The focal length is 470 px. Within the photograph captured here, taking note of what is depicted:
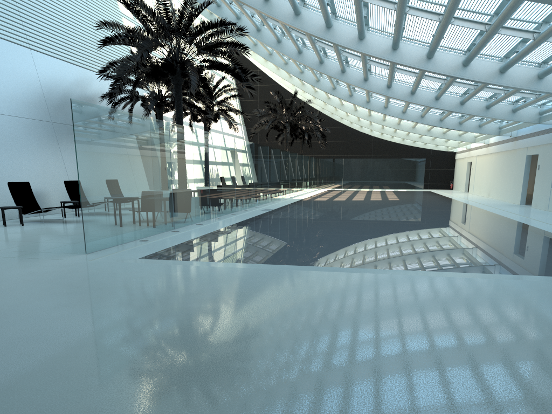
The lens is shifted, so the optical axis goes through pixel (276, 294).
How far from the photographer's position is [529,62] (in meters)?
12.3

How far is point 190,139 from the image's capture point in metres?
13.0

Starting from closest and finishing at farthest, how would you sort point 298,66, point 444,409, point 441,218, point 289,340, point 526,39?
point 444,409 → point 289,340 → point 526,39 → point 441,218 → point 298,66

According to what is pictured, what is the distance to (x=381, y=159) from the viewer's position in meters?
41.3

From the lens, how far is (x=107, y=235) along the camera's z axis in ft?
30.2

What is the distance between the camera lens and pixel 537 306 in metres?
5.30

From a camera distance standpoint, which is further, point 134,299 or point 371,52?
point 371,52

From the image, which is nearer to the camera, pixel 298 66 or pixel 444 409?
pixel 444 409

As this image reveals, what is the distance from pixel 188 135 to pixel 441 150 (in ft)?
110

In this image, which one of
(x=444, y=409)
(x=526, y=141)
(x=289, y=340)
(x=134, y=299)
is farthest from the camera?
(x=526, y=141)

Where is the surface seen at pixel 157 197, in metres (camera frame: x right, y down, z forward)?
(-2.83, -2.32, 11.20)

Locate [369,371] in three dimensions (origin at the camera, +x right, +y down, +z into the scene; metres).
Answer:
(0.71, 0.59, 3.56)

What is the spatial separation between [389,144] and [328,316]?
1604 inches

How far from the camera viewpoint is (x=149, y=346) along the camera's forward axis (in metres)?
4.05

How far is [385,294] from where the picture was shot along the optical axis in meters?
5.82

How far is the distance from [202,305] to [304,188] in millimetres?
30256

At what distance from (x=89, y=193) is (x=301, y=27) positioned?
828 centimetres

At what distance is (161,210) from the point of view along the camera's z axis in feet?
37.6

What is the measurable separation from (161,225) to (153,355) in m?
8.18

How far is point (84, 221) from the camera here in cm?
845

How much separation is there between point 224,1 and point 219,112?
8.58 m

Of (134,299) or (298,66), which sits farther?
(298,66)

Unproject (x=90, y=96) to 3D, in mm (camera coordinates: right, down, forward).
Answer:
(-7869, -8425, 19974)
